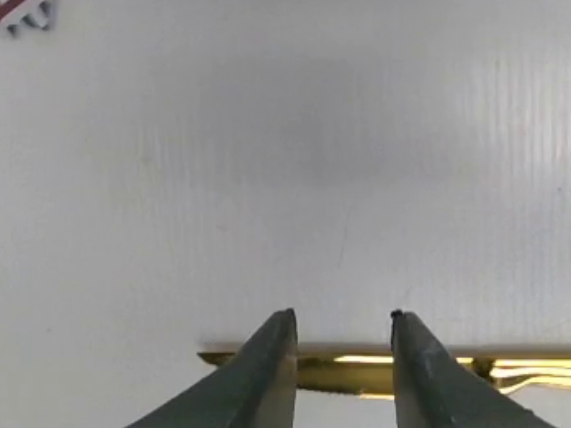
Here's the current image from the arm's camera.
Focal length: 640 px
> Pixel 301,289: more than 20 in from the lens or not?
no
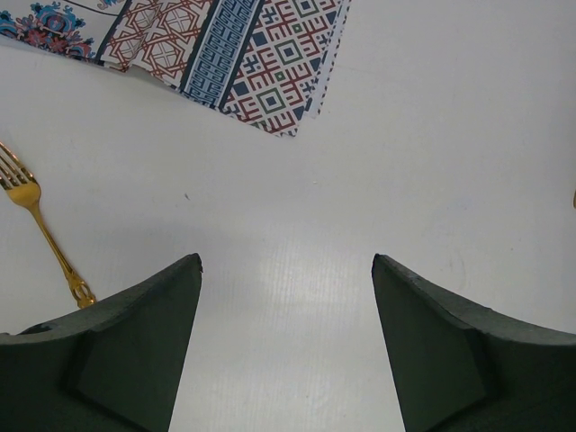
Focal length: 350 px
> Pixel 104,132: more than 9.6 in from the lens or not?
yes
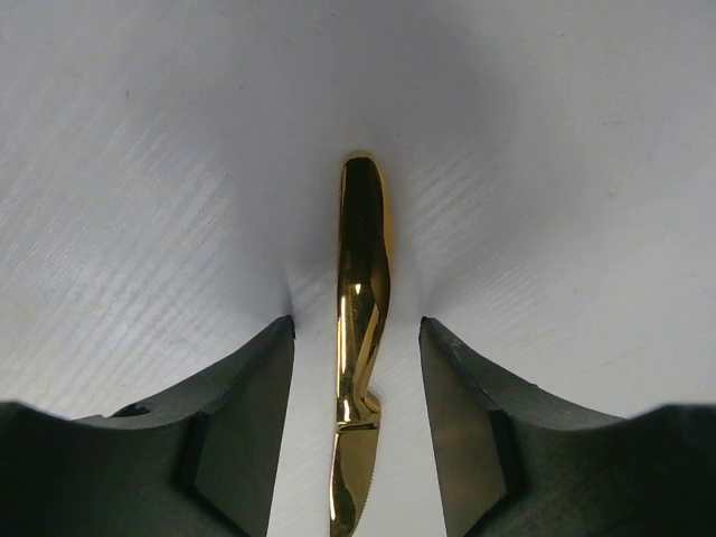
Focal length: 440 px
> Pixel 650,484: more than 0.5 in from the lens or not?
yes
